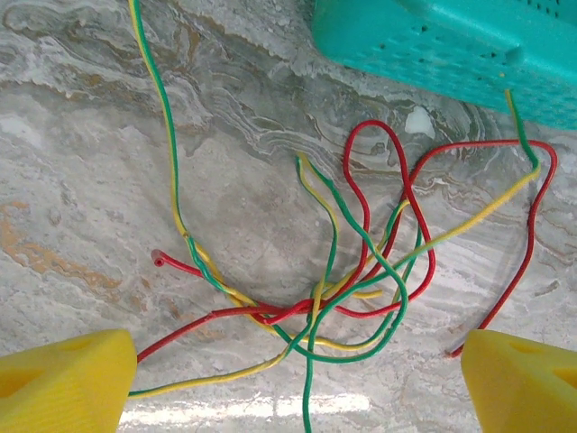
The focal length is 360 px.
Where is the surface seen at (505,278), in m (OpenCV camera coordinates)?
(0.139, 0.040, 0.230)

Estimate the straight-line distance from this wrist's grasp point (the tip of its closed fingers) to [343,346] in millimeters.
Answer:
106

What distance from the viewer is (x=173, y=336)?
0.162 meters

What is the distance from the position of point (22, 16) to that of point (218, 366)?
176mm

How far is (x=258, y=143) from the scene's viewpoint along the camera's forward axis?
179mm

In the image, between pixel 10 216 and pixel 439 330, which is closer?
pixel 10 216

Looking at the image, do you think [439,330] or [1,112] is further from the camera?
[439,330]

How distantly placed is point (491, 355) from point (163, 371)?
139mm

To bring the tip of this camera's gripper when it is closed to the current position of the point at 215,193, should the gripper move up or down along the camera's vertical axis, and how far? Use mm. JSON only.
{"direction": "up", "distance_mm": 46}

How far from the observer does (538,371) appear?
0.068 m

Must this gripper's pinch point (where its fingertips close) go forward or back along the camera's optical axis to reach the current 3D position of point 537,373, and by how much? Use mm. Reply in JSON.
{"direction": "back", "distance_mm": 25}

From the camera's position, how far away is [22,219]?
14.6cm

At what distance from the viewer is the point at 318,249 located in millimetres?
188

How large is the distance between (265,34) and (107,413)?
174 mm

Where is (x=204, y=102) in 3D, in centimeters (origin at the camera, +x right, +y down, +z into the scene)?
(-4.3, -5.5, 17.1)

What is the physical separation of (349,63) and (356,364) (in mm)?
160

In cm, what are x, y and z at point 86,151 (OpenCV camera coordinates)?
(-9.1, -2.9, 15.4)

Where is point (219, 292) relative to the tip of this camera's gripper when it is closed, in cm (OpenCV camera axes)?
(-3.7, 0.2, 7.8)

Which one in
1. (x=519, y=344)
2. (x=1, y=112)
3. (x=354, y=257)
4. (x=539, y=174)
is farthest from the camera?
(x=539, y=174)

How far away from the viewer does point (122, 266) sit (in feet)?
0.517

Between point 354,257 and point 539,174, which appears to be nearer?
point 354,257

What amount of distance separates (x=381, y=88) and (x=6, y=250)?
199mm

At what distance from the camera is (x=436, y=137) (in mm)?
214

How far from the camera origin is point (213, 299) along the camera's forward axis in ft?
0.558

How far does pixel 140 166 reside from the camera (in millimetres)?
161

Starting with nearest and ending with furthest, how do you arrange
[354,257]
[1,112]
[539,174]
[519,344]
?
[519,344], [1,112], [354,257], [539,174]

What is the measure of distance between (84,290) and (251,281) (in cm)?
7.4
